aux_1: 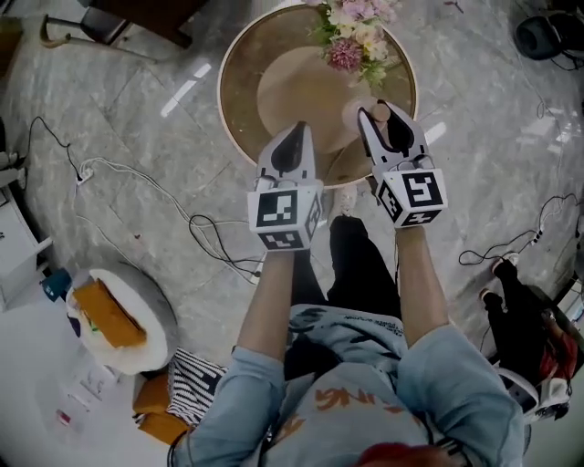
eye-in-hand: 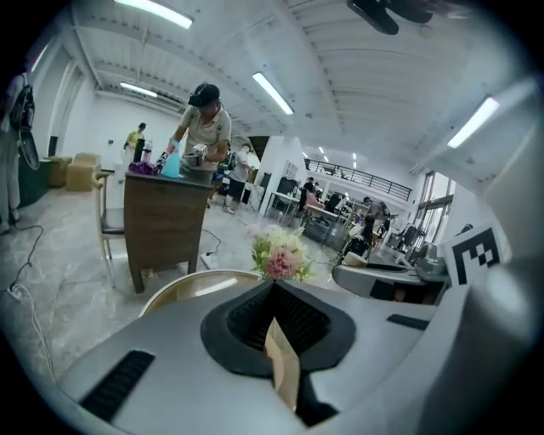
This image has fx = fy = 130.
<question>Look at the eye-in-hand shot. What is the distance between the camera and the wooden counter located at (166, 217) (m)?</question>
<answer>Somewhere near 0.6 meters.</answer>
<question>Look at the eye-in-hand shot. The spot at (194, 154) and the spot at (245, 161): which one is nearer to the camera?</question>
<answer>The spot at (194, 154) is nearer the lens.</answer>
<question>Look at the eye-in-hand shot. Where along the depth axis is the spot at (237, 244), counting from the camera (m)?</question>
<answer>That's 1.6 meters.</answer>
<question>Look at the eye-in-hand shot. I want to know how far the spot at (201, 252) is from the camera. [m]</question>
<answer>It's about 1.2 meters away.</answer>
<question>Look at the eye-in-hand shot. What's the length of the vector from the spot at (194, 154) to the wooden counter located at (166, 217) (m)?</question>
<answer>My estimate is 0.5 meters.</answer>
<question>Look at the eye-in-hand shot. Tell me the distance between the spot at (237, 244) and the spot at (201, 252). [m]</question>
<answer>About 0.5 meters.</answer>
